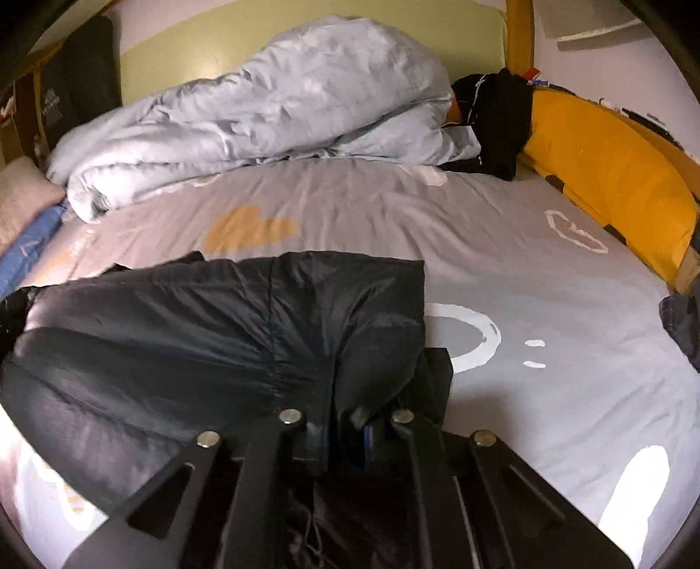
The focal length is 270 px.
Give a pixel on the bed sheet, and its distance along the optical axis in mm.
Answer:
(503, 245), 277 mm

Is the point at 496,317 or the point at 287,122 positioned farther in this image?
the point at 287,122

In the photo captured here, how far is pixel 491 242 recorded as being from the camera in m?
0.281

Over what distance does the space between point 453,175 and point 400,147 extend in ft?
0.378

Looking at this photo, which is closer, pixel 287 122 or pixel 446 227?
pixel 446 227

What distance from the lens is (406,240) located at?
292mm

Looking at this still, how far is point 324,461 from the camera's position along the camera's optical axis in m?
0.063

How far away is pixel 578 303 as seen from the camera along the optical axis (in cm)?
20.3

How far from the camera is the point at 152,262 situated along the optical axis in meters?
0.309

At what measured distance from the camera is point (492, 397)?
0.511ft

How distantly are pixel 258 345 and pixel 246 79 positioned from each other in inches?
23.47

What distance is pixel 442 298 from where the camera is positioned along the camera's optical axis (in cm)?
22.4

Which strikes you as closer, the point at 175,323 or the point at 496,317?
the point at 175,323

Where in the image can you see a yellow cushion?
[613,175]

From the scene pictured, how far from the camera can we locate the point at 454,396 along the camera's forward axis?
16.1cm

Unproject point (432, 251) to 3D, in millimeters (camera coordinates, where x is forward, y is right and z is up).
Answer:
(273, 89, 47)

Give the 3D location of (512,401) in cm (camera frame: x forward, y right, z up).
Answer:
(15.1, 11.4, -7.3)

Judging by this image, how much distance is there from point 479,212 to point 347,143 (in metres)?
0.300

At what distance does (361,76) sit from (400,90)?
0.079m
